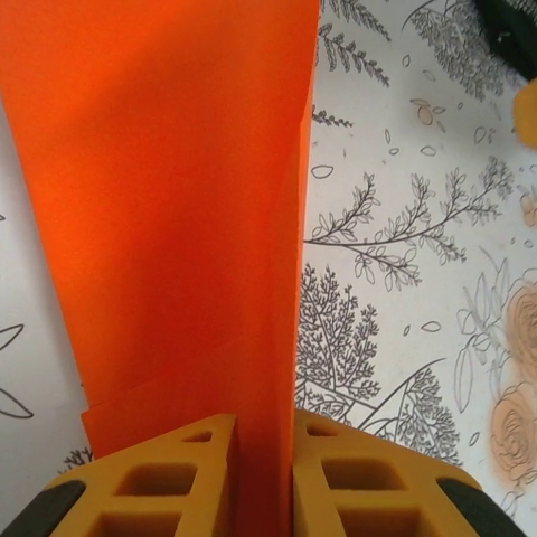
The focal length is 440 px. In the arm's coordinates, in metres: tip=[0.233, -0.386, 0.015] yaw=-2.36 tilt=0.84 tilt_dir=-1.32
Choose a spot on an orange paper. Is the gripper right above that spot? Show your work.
Orange paper: pixel (159, 128)
Where the gripper would land: (259, 432)
Error right in the image ~ -0.024 m
Error up in the image ~ 0.065 m
Image right, in the arm's axes = (cos(yaw), sin(yaw)) = (cos(-2.36), sin(-2.36)) = (-0.710, -0.704)
Image up, in the arm's axes = (-sin(yaw), cos(yaw)) = (0.704, -0.710)
Move = error right * image right + error up * image up = -0.024 * (-0.710, -0.704) + 0.065 * (0.704, -0.710) = (0.063, -0.029) m
Target = tip + move = (0.233, -0.386) + (0.063, -0.029) = (0.296, -0.415) m
Length of the move = sqrt(0.063**2 + (-0.029)**2) = 0.069 m
Lined up (within 0.02 m)? 0.069 >= 0.02, so no
